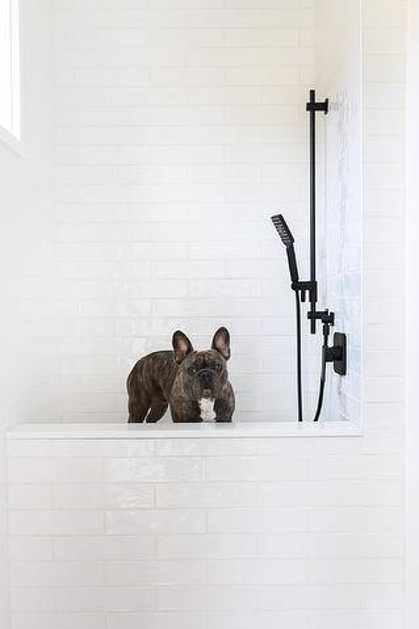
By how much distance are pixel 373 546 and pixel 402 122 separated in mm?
1253

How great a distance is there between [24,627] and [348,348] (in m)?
1.31

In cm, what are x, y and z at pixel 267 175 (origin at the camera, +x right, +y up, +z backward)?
(25, 60, -308)

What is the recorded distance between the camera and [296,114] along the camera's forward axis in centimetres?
307

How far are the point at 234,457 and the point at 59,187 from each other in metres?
1.52

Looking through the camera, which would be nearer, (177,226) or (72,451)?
(72,451)

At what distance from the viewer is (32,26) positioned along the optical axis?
2.59m

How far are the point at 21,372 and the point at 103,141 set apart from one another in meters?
1.18

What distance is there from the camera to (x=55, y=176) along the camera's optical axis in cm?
303

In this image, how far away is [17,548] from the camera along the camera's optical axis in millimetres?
2085

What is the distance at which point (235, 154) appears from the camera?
121 inches

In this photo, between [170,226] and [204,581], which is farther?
[170,226]

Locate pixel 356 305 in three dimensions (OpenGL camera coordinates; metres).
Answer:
(0.45, 0.03, -2.21)

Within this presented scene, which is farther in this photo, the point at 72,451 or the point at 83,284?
the point at 83,284

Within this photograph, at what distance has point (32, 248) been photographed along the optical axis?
8.37ft

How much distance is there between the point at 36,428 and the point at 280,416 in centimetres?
128

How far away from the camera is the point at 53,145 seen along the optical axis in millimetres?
2977

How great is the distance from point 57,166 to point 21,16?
2.37 feet

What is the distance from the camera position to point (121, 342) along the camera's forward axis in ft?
10.1

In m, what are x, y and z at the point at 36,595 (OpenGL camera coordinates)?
(-0.51, -0.83, -2.09)

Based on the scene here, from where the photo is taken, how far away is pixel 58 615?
6.88 feet
